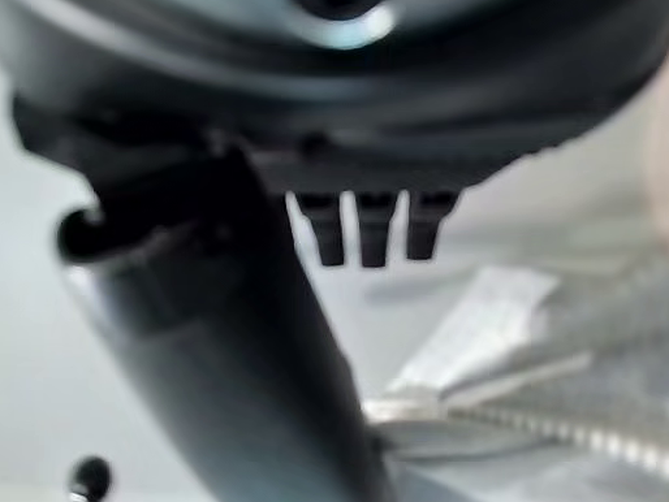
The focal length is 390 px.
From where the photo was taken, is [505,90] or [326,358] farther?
[326,358]

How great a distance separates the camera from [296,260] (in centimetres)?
7.7

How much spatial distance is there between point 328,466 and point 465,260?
40.5 centimetres

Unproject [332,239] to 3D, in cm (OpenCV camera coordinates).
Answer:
(0.0, -0.4, 14.4)

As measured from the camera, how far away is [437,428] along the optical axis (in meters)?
0.201

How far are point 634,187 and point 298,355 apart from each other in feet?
1.519

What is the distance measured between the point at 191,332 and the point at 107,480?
0.317 meters

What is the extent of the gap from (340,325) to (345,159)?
47.3 centimetres

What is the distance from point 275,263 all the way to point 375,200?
0.061m

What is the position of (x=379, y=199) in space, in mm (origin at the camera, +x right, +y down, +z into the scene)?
(14, -16, 122)

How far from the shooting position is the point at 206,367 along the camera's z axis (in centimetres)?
6.8

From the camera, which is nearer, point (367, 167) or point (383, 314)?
point (367, 167)

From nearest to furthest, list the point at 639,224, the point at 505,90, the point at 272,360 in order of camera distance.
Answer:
the point at 505,90 → the point at 272,360 → the point at 639,224

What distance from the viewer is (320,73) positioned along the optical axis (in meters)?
0.049

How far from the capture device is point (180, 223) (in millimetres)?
61

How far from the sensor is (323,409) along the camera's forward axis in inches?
3.27

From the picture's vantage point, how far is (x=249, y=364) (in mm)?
70

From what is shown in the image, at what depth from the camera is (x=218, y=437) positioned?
76 mm

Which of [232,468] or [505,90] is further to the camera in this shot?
[232,468]

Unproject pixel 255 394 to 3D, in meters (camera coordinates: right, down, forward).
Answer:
(-0.015, 0.027, 0.074)

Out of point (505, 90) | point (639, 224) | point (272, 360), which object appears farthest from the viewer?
point (639, 224)

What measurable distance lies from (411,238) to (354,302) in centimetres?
35.8

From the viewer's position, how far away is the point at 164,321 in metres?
0.062
